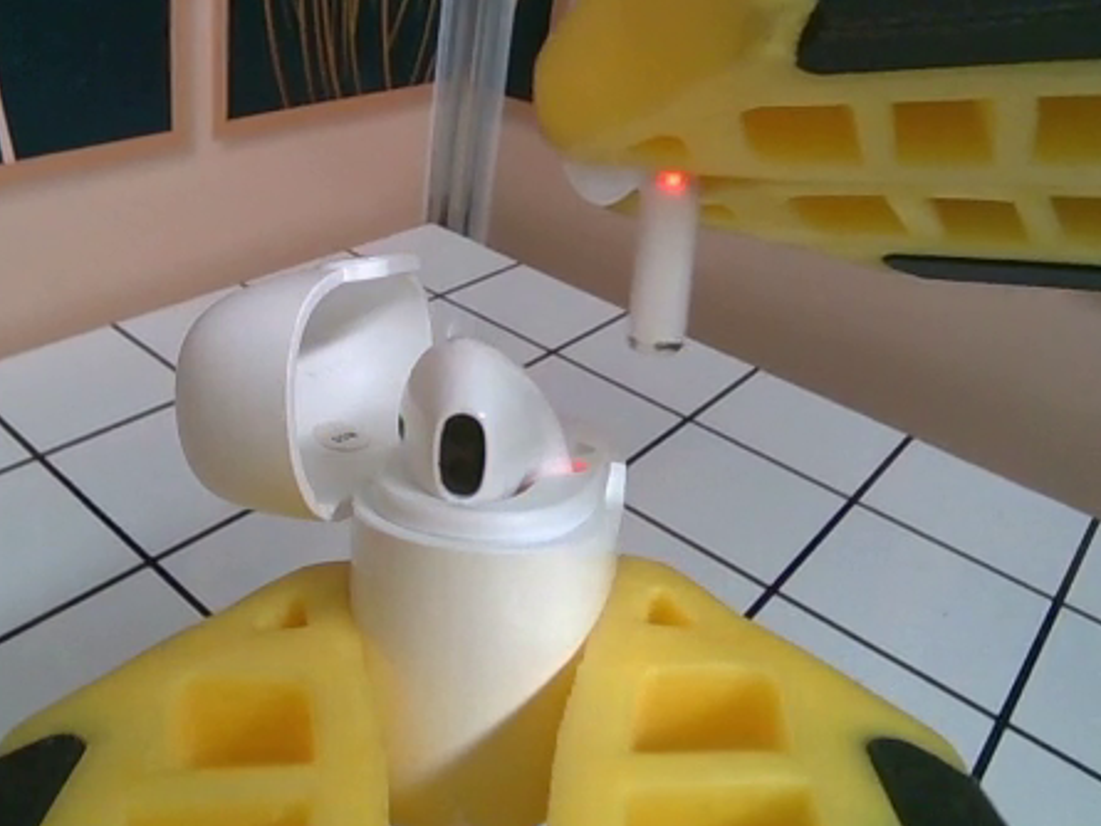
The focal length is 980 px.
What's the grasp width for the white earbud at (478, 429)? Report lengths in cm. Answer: 1.2 cm
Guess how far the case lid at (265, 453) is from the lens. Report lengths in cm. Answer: 7.6 cm
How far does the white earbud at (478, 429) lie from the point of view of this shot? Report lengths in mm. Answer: 75 mm
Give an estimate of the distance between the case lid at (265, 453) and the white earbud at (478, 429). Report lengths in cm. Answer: 1.7 cm
